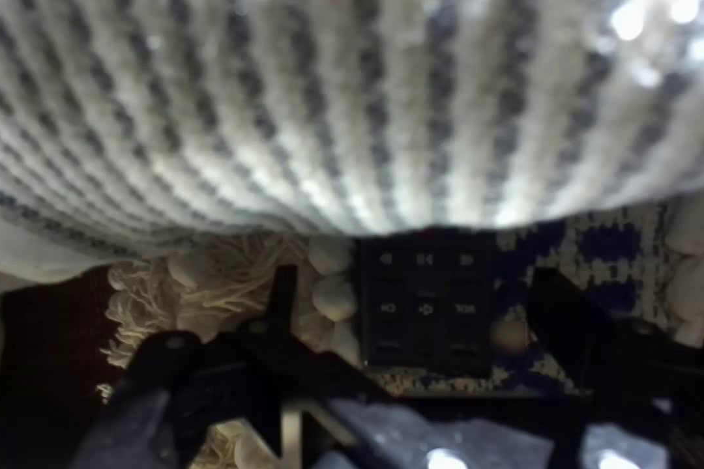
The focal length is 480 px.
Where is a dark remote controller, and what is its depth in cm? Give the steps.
Location: (425, 271)
Opposite edges: (358, 300), (490, 303)
Span in pixels = √((490 − 358)² + (303 − 300)²) = 132 px
True span ≈ 4.7 cm
Distance = focal length × true span ÷ span in pixels = 480 × 4.7 ÷ 132 = 17.1 cm
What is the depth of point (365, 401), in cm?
8.6
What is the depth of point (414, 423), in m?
0.08
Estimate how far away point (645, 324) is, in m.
0.12
